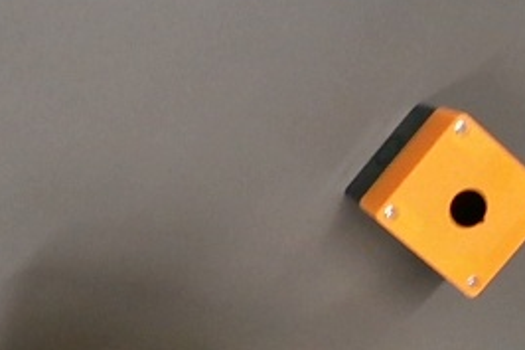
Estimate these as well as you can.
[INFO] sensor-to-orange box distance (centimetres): 40.4
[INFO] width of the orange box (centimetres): 9.8
